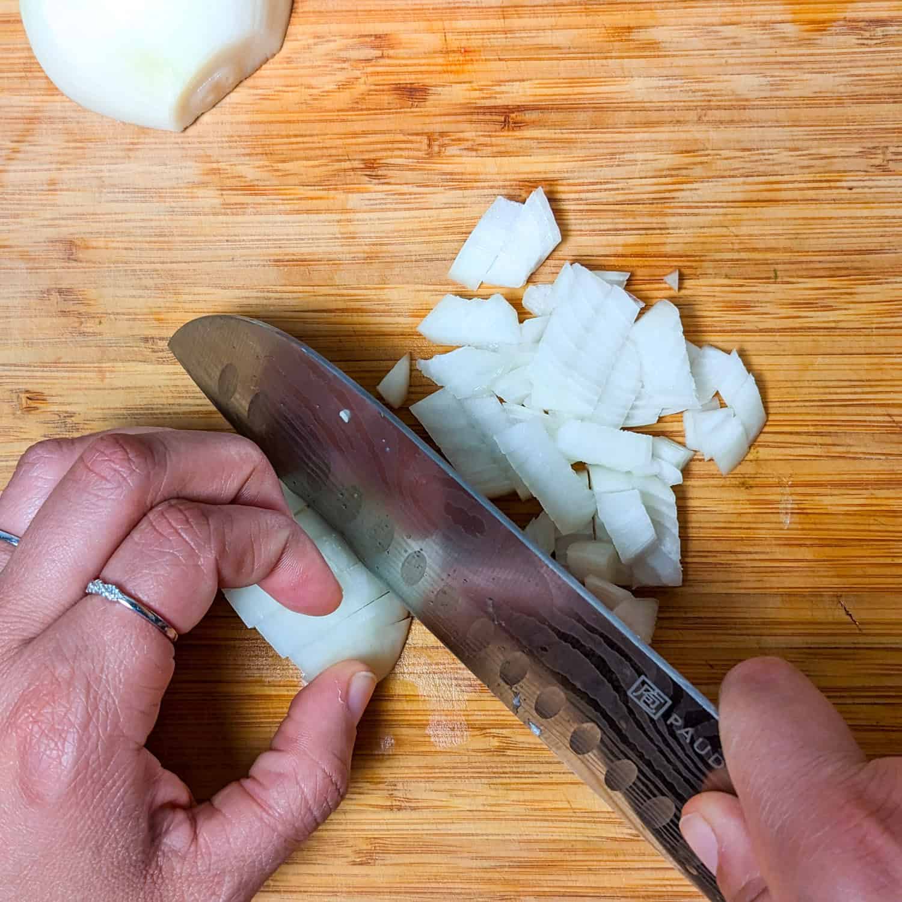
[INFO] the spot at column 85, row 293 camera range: 32 centimeters
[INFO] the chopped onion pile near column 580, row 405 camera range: 30 centimeters
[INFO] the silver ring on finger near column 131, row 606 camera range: 25 centimeters
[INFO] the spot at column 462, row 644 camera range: 29 centimeters
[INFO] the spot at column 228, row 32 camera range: 30 centimeters
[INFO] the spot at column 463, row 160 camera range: 32 centimeters
